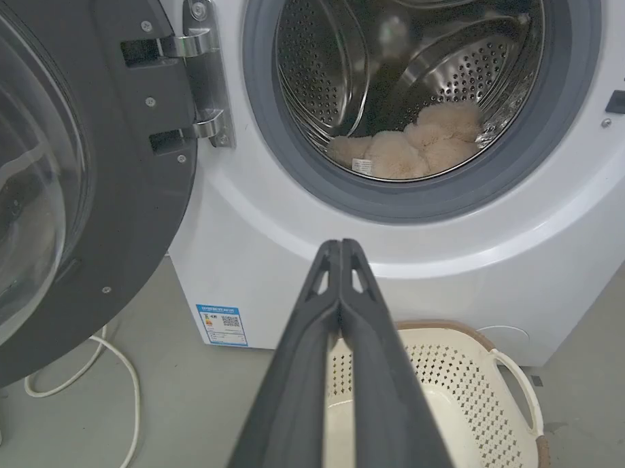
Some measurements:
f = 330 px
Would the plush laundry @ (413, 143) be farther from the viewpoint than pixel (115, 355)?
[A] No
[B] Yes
A
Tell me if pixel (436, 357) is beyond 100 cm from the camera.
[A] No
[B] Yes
A
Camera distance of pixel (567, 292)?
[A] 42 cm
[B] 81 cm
A
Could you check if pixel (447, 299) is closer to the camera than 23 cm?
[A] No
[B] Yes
A
